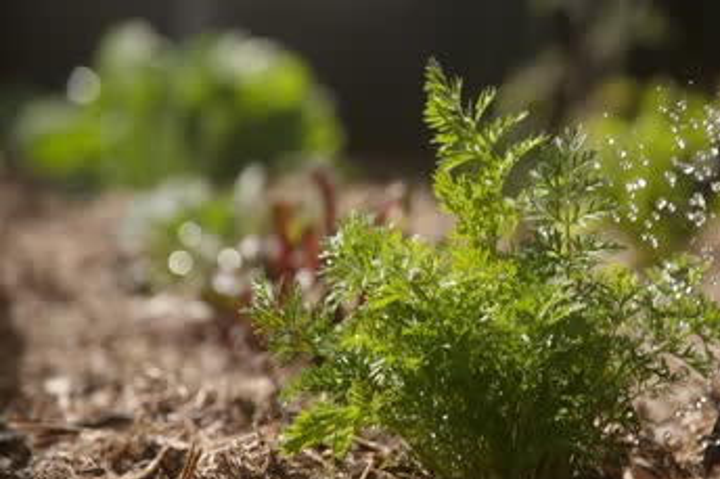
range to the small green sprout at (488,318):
1.000 m
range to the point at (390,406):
1.020 m
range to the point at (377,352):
1.007 m
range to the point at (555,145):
1.021 m
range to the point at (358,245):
1.011 m
